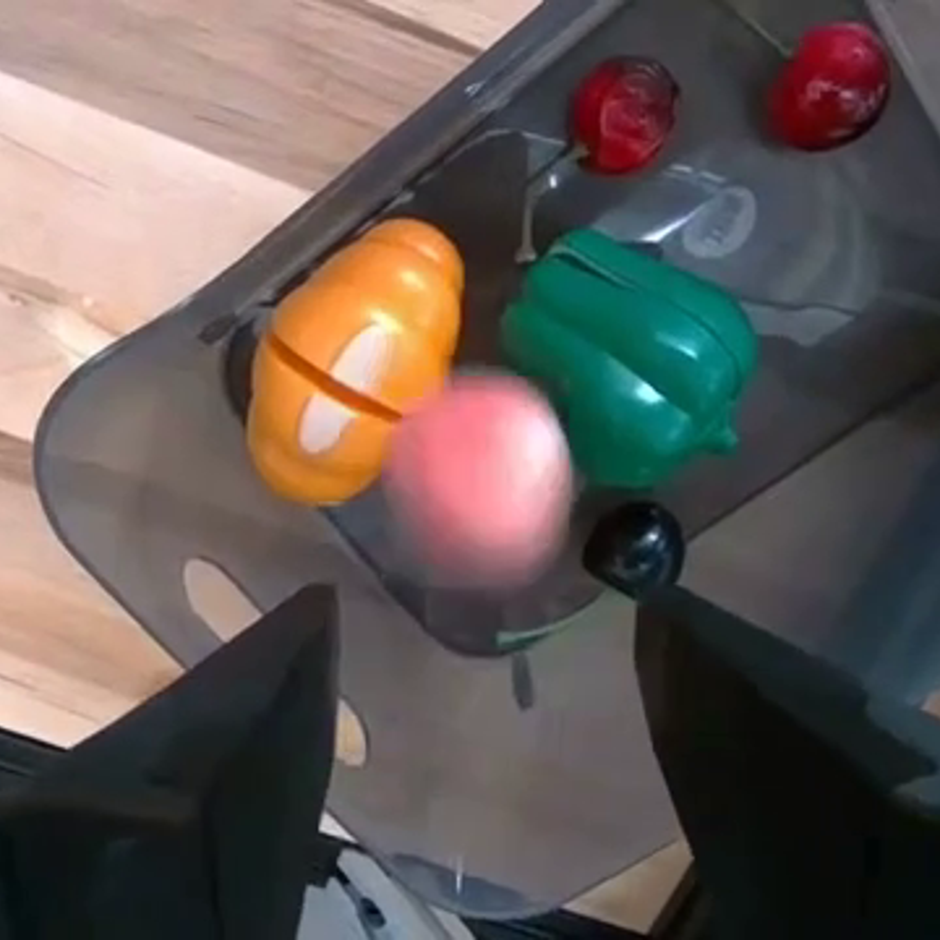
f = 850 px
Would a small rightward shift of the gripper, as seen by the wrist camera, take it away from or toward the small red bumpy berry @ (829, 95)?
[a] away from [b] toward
b
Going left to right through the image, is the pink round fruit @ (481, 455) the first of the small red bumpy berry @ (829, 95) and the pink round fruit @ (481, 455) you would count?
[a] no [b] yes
b
